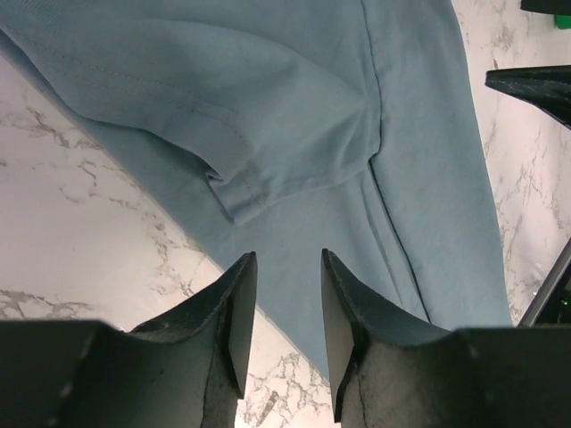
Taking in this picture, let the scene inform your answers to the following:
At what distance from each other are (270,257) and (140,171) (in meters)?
0.092

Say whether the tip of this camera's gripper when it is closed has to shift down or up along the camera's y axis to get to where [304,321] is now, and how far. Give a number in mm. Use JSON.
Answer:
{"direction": "down", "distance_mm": 56}

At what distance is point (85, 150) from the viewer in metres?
0.150

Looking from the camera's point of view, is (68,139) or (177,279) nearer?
(68,139)

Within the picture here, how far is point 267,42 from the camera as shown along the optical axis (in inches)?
6.06

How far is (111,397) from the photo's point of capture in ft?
0.119

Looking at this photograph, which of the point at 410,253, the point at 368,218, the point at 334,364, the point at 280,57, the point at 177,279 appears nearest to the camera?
the point at 334,364

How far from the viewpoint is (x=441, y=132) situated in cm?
29.3

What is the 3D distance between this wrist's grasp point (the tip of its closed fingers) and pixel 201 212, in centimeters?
6.2

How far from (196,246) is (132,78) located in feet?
0.290

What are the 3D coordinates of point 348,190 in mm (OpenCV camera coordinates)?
(40, -17, 244)

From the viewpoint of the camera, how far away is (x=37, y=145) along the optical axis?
0.458ft

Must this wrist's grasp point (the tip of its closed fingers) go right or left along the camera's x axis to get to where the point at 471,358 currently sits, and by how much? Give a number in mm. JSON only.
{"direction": "right", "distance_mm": 18}

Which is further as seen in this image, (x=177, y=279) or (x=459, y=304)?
(x=459, y=304)

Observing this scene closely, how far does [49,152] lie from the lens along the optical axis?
142 mm

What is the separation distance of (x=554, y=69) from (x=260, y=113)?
5.49 inches

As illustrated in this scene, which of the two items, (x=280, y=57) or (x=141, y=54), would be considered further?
(x=280, y=57)

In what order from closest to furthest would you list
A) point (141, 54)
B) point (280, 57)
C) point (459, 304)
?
point (141, 54) < point (280, 57) < point (459, 304)

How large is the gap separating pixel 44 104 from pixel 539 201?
1.716 ft

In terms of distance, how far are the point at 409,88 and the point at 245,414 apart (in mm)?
257

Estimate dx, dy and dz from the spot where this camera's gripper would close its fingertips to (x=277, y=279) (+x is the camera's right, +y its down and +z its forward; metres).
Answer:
(-0.007, 0.022, 0.075)

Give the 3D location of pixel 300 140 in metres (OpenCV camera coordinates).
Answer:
(0.005, -0.042, 0.198)

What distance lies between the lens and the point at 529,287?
489 millimetres

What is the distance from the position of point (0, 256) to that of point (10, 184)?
0.030 metres

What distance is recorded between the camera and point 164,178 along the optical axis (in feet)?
0.559

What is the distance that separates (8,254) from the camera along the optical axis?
14.1 cm

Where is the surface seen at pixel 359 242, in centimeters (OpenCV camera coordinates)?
(5.2, 2.0, 26.2)
